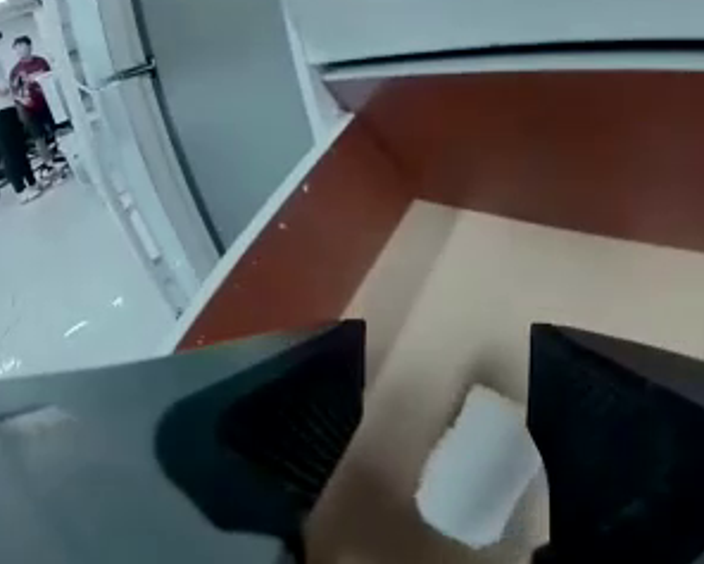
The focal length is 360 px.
Compare the depth of the spot at (x=455, y=120) and the spot at (x=319, y=351); which is closer to the camera? spot at (x=319, y=351)
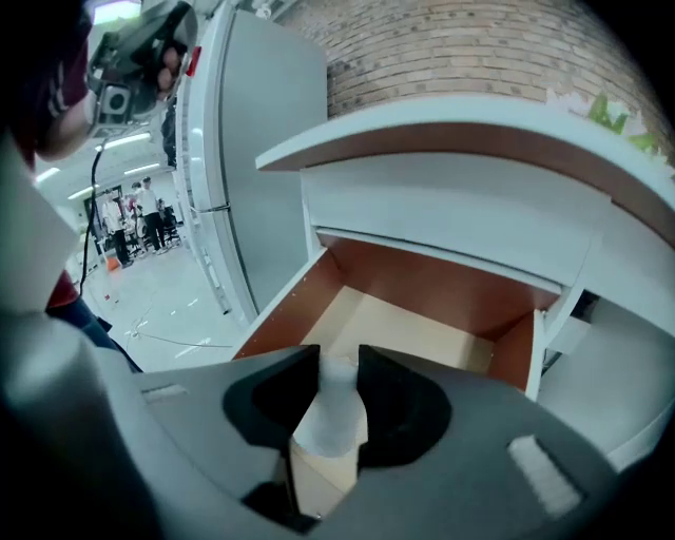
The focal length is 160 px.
Compare the depth of the spot at (x=246, y=180) and the spot at (x=448, y=274); which is closer to the camera? spot at (x=448, y=274)
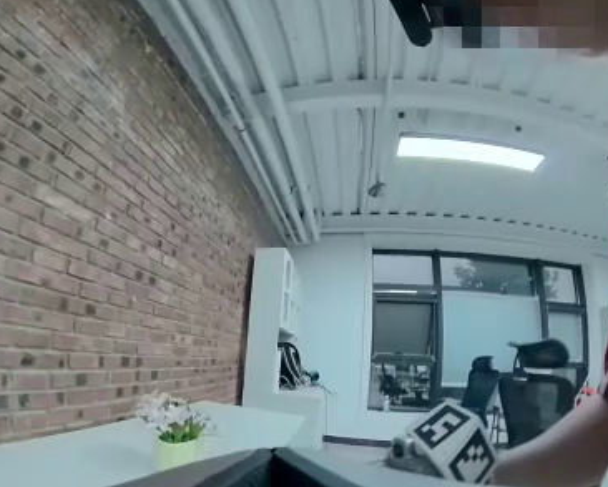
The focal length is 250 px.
Compare the depth of the spot at (x=402, y=394) and the spot at (x=113, y=364); which is closer to the camera? spot at (x=113, y=364)
